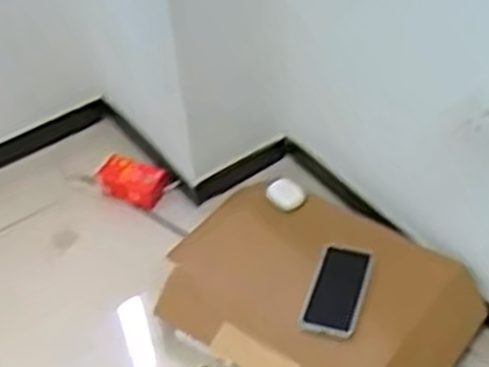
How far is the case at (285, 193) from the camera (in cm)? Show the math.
Edges: (271, 182), (299, 208)
True size ≈ 6.3 cm
Size in pixels = √((299 − 271)² + (208 − 182)²) = 38 px
Focal length ≈ 810 px
Depth = focal length × true size ÷ size in pixels = 810 × 6.3 ÷ 38 = 134.3 cm
